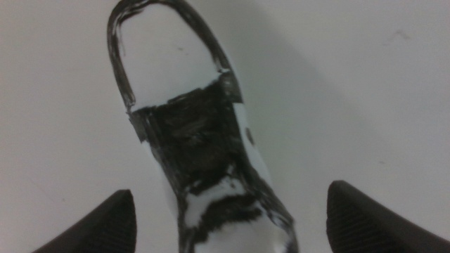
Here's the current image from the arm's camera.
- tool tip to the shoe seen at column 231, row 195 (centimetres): 0.6
